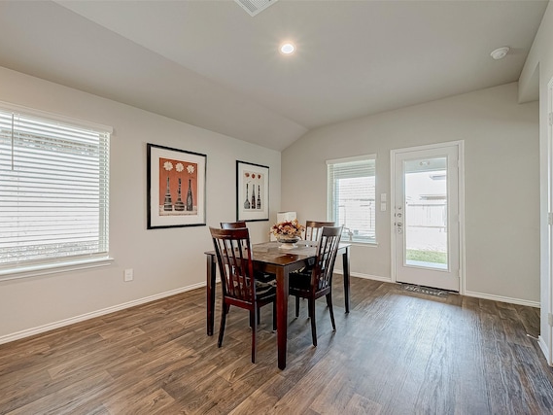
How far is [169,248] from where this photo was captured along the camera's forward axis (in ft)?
11.5

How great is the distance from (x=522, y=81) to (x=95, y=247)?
5021 millimetres

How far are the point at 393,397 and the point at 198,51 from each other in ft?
10.4

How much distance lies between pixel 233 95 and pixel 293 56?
3.60 feet

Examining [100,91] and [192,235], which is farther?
[192,235]

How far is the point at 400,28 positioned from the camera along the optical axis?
223 cm

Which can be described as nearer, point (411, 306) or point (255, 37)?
point (255, 37)

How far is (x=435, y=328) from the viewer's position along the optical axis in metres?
2.57

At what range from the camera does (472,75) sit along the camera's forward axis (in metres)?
3.04

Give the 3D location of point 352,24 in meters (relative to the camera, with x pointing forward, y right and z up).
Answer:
(2.18, 0.63, 1.51)

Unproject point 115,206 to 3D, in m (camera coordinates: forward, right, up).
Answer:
(2.98, -1.84, 0.01)

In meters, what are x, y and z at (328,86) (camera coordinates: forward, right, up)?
(3.29, 0.66, 1.51)

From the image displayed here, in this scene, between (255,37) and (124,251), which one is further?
(124,251)

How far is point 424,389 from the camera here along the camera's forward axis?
1701mm

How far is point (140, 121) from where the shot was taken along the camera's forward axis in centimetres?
321

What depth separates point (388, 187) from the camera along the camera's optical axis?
4130 mm

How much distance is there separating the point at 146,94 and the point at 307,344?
3.12 metres

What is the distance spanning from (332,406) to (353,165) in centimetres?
369

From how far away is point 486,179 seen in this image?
3373 millimetres

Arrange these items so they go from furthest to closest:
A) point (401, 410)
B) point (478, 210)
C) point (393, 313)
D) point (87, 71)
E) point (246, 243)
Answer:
1. point (478, 210)
2. point (393, 313)
3. point (87, 71)
4. point (246, 243)
5. point (401, 410)

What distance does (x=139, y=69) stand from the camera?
2614 millimetres

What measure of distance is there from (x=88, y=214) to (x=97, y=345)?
134cm

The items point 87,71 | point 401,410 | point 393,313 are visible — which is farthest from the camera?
point 393,313
